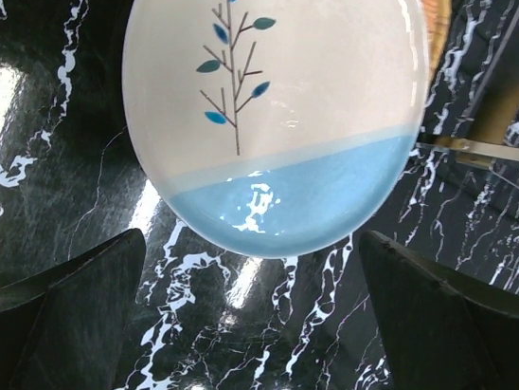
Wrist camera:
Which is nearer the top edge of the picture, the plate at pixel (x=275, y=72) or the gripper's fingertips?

the plate at pixel (x=275, y=72)

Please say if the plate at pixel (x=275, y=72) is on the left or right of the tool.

right

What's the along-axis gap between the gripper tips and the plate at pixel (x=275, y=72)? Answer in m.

0.103

